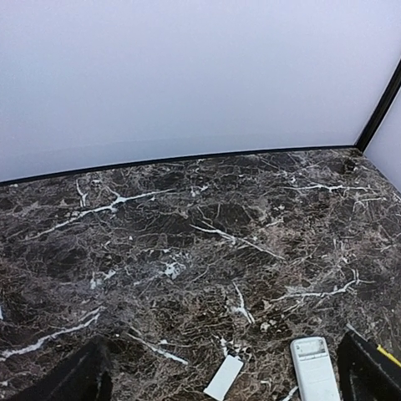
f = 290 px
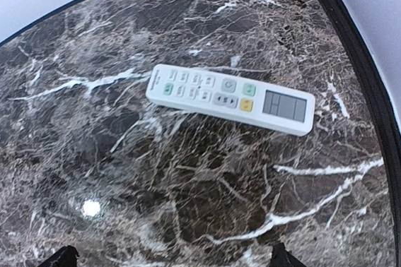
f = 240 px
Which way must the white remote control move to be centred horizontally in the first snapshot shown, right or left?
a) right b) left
b
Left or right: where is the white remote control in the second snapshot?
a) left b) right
b
